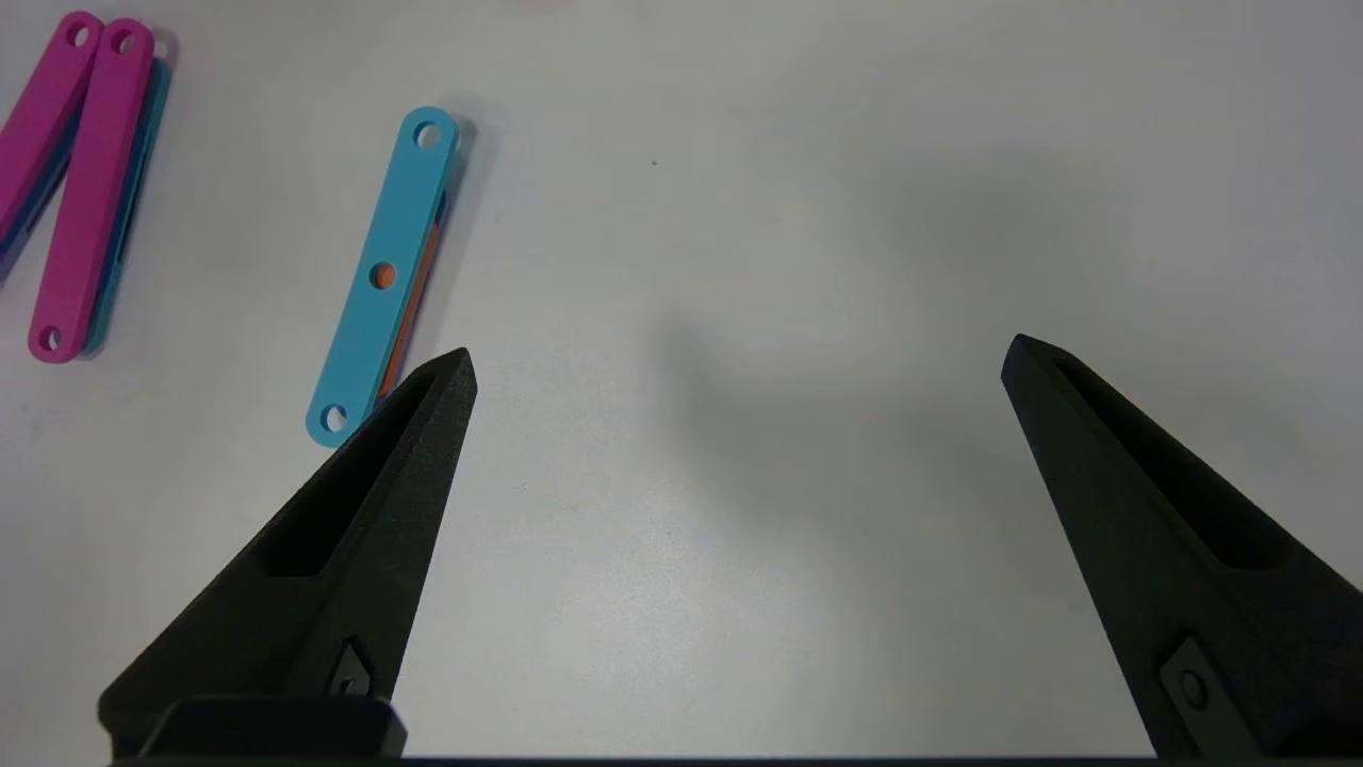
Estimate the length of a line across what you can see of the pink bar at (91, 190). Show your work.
Actual span ~ 2.0 cm
Edges: (66, 185), (119, 197)
Apparent span = sqrt((119 - 66)**2 + (197 - 185)**2) = 54 px
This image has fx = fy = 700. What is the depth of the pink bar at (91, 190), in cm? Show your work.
Distance from the camera = focal length * actual span / apparent span = 700 * 2.0 / 54 = 25.9 cm
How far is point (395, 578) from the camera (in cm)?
9.1
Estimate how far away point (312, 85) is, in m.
0.253
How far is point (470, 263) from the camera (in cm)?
23.8
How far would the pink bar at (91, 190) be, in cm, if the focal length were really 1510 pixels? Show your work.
Distance from the camera = focal length * actual span / apparent span = 1510 * 2.0 / 54 = 55.9 cm
